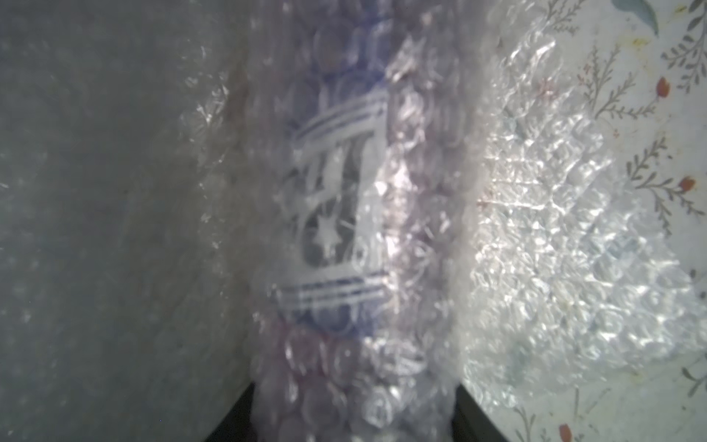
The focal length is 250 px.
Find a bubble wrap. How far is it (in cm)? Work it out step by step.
Location: (583, 302)
Edges: (501, 70), (594, 379)
Size in pixels = sqrt((594 - 501)^2 + (379 - 70)^2) = 323 px
Actual size: about 13.8 cm
Distance = focal length * actual size / size in pixels = 250 * 13.8 / 323 = 10.7 cm
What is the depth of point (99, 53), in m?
0.11
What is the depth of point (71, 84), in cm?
10.5
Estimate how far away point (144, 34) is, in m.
0.11
